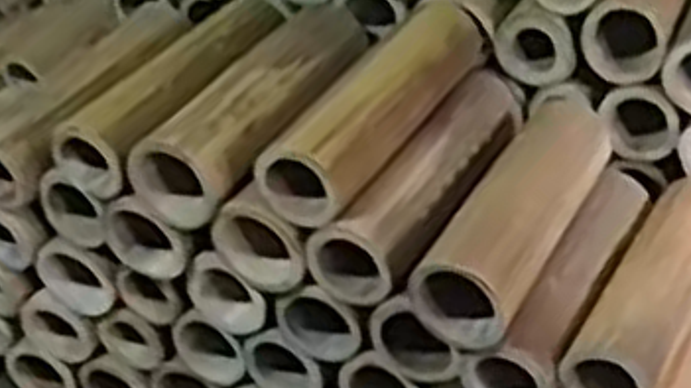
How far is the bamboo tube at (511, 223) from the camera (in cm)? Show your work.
Endpoints: (587, 104), (433, 335)
Real size ≈ 15.6 cm
Size in pixels = √((587 - 433)² + (335 - 104)²) = 278 px
Focal length ≈ 1280 px
Depth = focal length × real size / size in pixels = 1280 × 15.6 / 278 = 71.8 cm
